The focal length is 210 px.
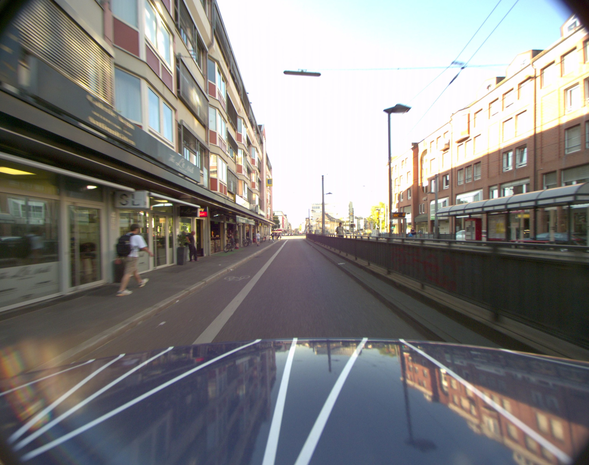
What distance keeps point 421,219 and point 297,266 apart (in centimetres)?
3489

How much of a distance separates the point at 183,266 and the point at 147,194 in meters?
3.50

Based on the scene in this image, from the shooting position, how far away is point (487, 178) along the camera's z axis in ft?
78.0

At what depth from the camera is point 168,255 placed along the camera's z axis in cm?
899

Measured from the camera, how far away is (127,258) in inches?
197

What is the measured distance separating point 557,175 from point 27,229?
30.9 meters

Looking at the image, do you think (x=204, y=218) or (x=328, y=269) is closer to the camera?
(x=328, y=269)

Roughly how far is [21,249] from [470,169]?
3693 cm

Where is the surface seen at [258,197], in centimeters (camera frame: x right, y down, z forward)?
(-511, -511, 2842)

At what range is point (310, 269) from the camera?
360 inches

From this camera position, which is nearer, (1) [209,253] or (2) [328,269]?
(2) [328,269]

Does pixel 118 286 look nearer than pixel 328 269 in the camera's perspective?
Yes

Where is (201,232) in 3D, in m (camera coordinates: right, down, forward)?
(-5.65, -0.13, 12.43)

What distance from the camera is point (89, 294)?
17.6 feet

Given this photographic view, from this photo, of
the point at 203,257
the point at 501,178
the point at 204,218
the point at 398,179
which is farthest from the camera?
the point at 398,179

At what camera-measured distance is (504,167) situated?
72.2 ft

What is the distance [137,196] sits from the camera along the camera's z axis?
594 cm

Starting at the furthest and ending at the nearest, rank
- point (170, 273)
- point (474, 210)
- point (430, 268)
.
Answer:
point (474, 210) > point (170, 273) > point (430, 268)

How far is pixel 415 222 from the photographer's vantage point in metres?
38.4

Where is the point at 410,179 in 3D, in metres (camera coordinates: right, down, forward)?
(22.39, -10.78, 40.25)

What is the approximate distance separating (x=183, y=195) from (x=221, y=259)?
5.01 meters

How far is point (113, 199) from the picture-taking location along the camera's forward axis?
5898 mm

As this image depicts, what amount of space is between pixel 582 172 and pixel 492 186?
728 centimetres
